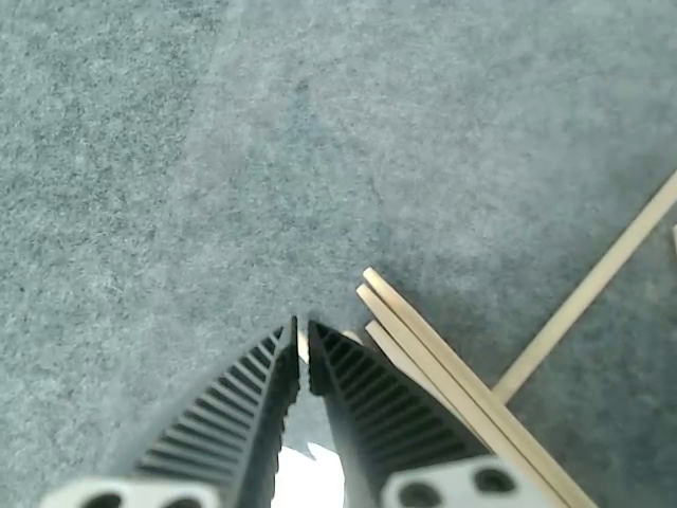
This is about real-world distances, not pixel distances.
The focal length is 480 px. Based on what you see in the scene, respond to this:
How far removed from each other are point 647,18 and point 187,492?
182 mm

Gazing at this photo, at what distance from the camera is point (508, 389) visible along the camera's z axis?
140 mm

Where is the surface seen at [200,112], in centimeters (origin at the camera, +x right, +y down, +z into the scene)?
(-5.0, -5.2, 17.8)

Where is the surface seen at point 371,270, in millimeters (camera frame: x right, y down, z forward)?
(12, 5, 153)

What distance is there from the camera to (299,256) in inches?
6.35

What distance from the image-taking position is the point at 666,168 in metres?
0.143

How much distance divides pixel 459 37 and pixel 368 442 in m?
0.136

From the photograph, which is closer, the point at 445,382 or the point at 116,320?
the point at 445,382

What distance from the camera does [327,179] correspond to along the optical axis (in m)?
0.164

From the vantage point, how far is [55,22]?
199 millimetres

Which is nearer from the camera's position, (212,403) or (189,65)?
(212,403)

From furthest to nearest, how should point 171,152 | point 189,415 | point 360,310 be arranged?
point 171,152 > point 360,310 > point 189,415

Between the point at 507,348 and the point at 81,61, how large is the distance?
0.192 metres

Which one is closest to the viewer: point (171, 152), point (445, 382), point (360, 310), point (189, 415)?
point (189, 415)

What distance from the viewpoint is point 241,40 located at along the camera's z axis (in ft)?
0.587

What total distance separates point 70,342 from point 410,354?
0.124 metres

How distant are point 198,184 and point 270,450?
0.107 m

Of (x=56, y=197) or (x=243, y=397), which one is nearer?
(x=243, y=397)

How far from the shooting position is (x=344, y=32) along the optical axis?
0.171m

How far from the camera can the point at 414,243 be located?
0.506 feet

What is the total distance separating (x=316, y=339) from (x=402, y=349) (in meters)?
0.032

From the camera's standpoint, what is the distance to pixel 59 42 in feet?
0.645

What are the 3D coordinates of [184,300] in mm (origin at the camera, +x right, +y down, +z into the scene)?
(-52, 16, 167)
